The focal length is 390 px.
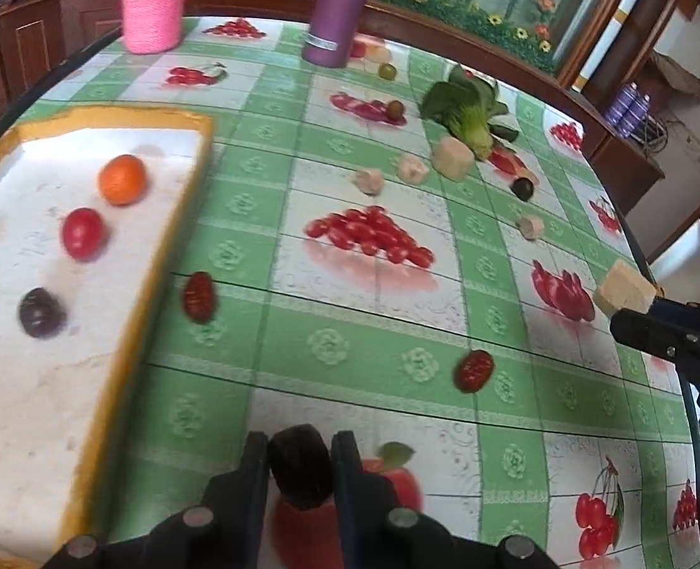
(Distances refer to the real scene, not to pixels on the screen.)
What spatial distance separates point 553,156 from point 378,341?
0.499 metres

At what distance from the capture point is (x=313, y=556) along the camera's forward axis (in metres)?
0.144

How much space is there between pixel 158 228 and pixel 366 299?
0.141m

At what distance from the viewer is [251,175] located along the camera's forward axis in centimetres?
28.0

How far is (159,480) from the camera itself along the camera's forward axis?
0.468 feet

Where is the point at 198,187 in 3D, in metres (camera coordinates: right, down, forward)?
(-0.095, -0.066, 0.232)

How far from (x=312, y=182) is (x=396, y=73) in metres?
0.302

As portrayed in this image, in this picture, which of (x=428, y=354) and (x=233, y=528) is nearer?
(x=233, y=528)

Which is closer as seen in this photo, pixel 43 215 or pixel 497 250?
pixel 43 215

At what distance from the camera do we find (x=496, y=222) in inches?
13.70

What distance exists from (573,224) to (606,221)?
0.122 metres

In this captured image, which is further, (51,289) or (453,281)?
(453,281)

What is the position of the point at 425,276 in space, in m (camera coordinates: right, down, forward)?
(0.054, -0.007, 0.271)

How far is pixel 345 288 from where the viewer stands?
9.51 inches

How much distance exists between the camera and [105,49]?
0.380 meters

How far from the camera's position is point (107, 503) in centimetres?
12.0

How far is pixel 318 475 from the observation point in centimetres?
10.2

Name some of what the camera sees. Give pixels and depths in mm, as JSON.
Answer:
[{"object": "dark wrinkled fruit", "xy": [301, 466], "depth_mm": 102}]
